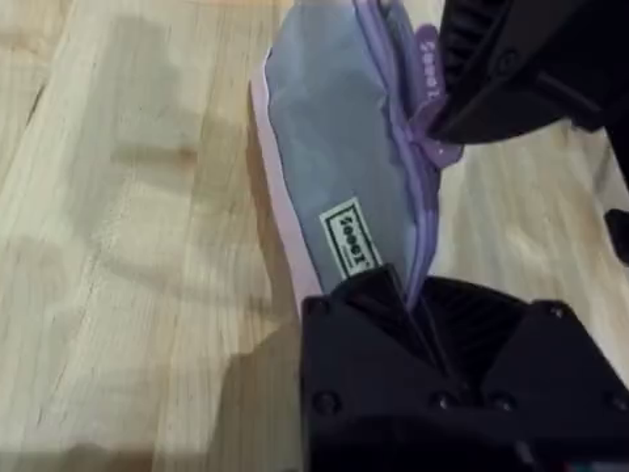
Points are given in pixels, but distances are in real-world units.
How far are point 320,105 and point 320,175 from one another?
0.033 meters

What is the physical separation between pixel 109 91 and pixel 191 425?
0.196 metres

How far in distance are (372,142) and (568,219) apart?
0.237 meters

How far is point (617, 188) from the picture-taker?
0.410 m

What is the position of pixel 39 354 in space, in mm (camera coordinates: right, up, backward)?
(-122, -53, -207)

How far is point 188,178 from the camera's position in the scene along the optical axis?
0.273 meters

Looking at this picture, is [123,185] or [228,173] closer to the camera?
[123,185]

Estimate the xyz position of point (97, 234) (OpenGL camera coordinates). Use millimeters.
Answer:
(-111, 1, -240)

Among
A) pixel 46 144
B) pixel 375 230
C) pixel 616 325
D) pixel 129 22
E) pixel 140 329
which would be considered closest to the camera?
pixel 375 230

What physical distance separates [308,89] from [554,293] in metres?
0.224

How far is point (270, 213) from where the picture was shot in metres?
0.282

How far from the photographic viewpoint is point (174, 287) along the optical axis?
0.794 feet

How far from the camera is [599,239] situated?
0.373 m

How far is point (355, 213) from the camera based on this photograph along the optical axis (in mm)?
207

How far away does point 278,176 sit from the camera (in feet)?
0.805

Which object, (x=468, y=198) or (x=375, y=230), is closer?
(x=375, y=230)

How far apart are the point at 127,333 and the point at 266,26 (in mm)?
243

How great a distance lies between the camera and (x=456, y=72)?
0.205m

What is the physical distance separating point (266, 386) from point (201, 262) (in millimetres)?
73

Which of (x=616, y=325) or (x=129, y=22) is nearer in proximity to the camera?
(x=129, y=22)

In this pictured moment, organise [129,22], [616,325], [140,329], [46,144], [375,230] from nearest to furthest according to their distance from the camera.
1. [375,230]
2. [140,329]
3. [46,144]
4. [129,22]
5. [616,325]

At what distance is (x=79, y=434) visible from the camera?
200 millimetres

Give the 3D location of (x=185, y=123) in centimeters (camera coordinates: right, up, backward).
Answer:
(-7.9, 6.8, -28.9)
